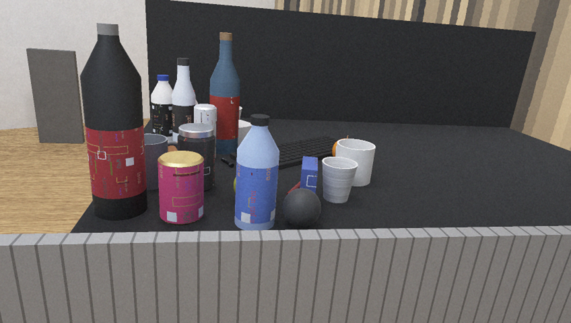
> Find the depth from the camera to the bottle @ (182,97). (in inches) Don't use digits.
thirty-eight inches
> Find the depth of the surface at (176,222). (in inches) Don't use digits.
twenty-five inches
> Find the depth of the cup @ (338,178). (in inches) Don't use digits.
twenty-nine inches
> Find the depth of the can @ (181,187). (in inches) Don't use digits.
twenty-four inches
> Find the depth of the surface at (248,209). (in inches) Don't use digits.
twenty-five inches
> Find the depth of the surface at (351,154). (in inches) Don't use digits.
thirty-three inches
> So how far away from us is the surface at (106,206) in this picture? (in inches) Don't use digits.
twenty-five inches
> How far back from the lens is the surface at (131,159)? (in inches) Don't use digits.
twenty-four inches
